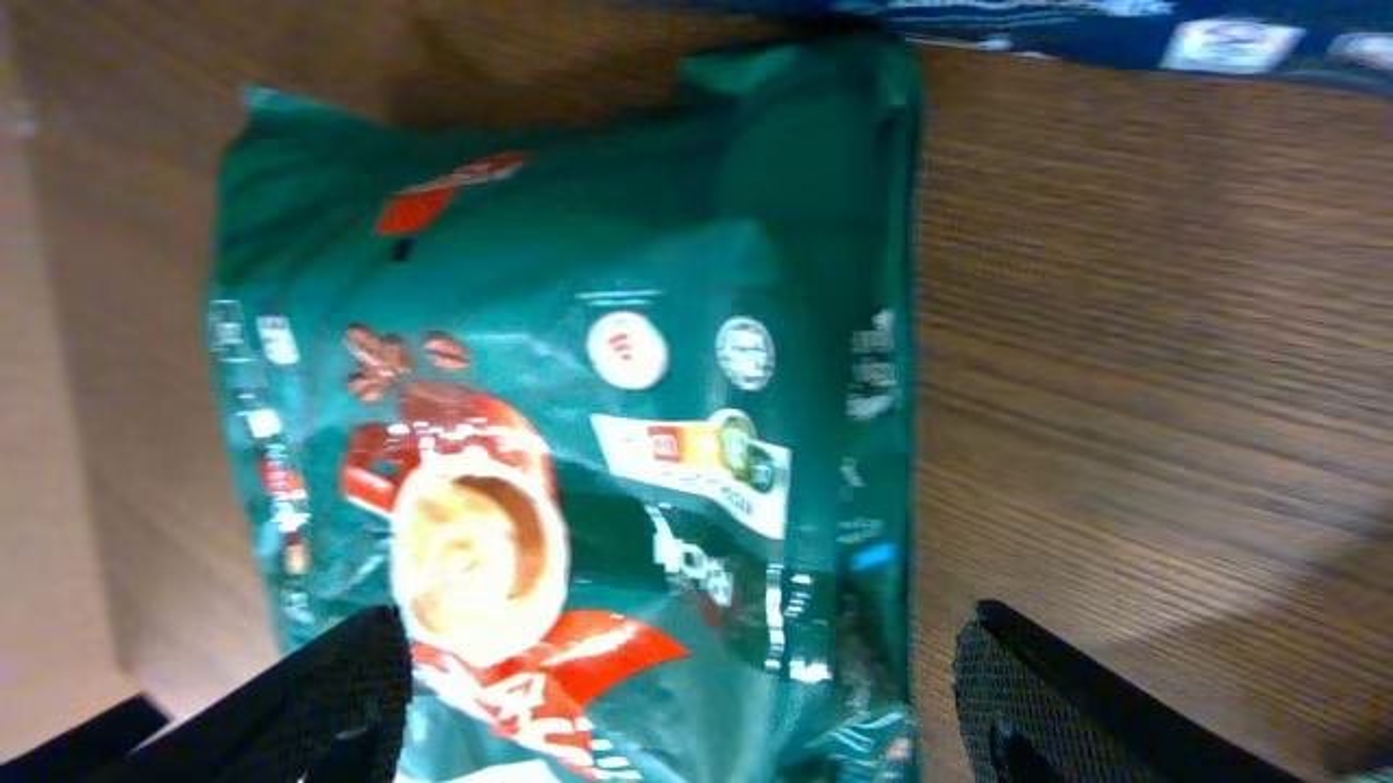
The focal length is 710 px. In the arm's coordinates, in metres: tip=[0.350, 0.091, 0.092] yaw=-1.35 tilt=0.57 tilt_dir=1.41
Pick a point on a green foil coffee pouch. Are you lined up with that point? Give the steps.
Green foil coffee pouch: at (558, 327)
Going straight down, the gripper lands at: (787, 548)
Error right in the picture ≈ -0.047 m
Error up in the picture ≈ 0.035 m
Picture right, in the arm's axes = (cos(yaw), sin(yaw)) = (cos(-1.35), sin(-1.35)) = (0.219, -0.976)
Picture up, in the arm's axes = (-sin(yaw), cos(yaw)) = (0.976, 0.219)
Move = error right * picture right + error up * picture up = -0.047 * (0.219, -0.976) + 0.035 * (0.976, 0.219) = (0.024, 0.054) m
Target = tip + move = (0.350, 0.091) + (0.024, 0.054) = (0.374, 0.145) m
Distance to move = sqrt(0.024^2 + 0.054^2) = 0.059 m
Lined up (within 0.02 m)? 0.059 >= 0.02, so no
